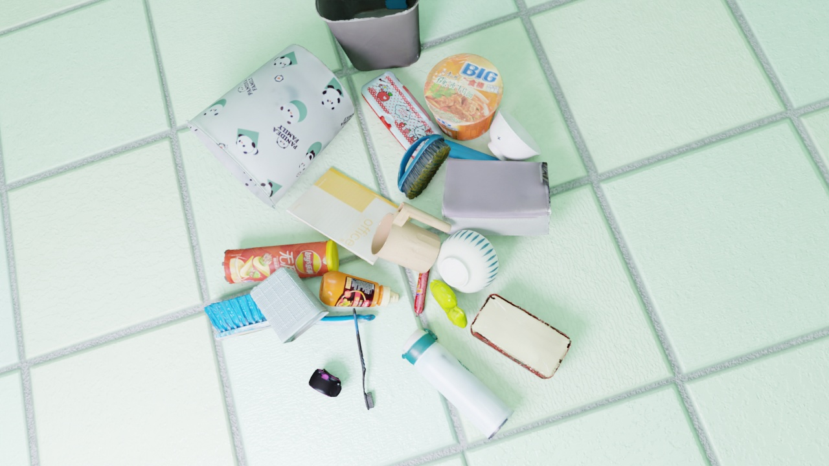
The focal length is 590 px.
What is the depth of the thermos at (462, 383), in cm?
106.2
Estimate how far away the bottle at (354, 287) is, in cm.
111.5
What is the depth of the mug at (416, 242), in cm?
108.5
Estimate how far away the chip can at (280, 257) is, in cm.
115.4
